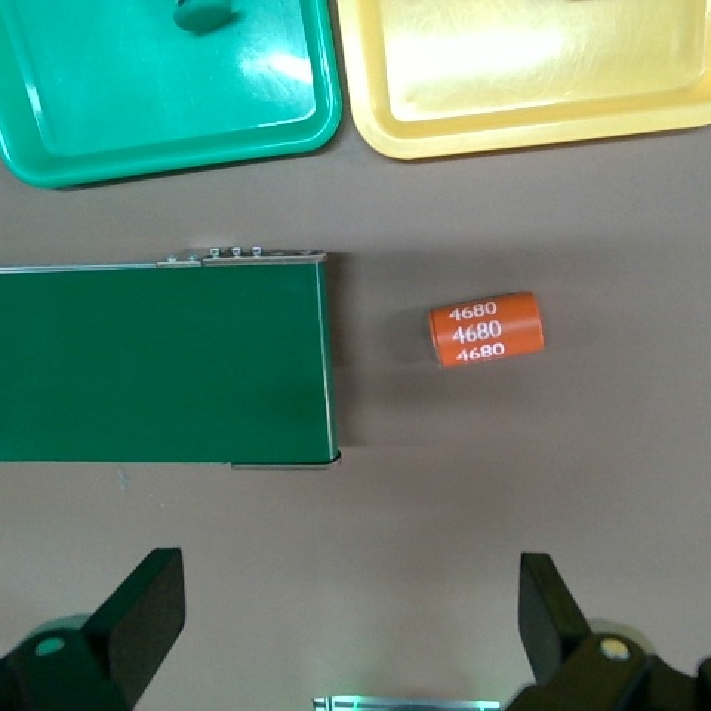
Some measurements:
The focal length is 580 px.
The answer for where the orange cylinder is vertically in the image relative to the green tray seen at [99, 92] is down.
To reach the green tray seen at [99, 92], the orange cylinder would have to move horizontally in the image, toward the left.
